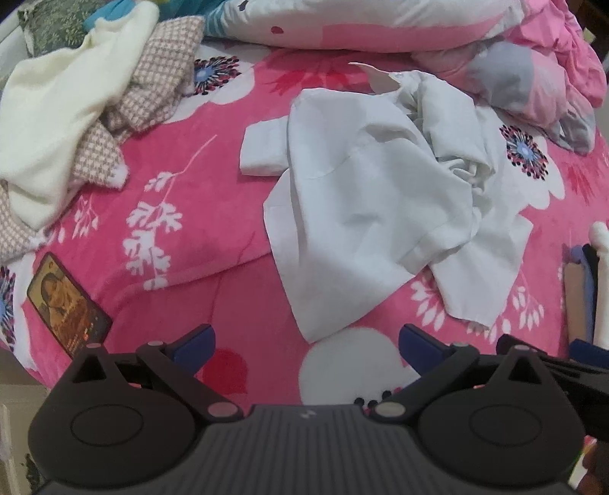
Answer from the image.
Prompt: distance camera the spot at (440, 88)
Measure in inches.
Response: 12in

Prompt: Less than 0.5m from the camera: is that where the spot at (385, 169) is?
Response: yep

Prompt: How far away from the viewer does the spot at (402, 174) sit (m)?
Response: 0.29m

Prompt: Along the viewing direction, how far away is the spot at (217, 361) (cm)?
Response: 26cm

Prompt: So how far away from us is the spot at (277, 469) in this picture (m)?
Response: 0.04m

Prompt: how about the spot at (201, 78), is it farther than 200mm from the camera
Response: yep

